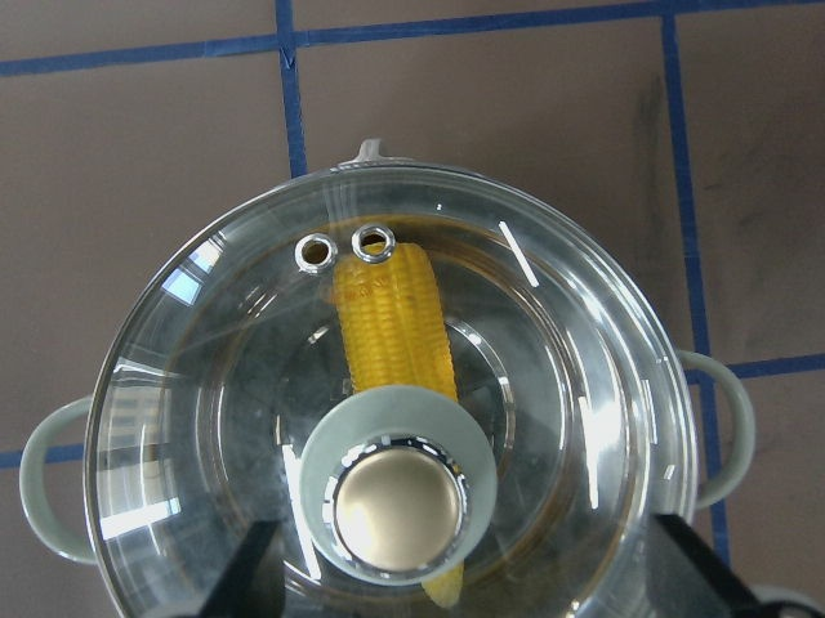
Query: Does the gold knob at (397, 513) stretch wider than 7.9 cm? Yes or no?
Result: no
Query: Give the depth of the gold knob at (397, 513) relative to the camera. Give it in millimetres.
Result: 176 mm
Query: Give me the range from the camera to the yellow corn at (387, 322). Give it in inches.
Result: 10.8 in
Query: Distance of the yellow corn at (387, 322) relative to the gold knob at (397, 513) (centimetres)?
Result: 11.2 cm
